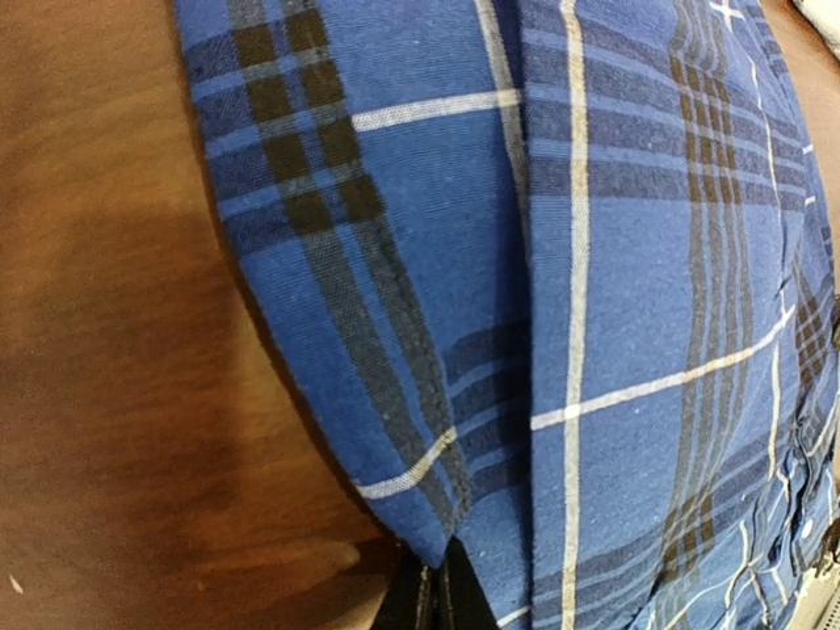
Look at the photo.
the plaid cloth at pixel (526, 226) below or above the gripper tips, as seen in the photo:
above
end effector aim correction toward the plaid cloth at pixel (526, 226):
right 0.7 inches, then up 2.8 inches
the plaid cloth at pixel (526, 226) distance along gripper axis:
0.8 inches
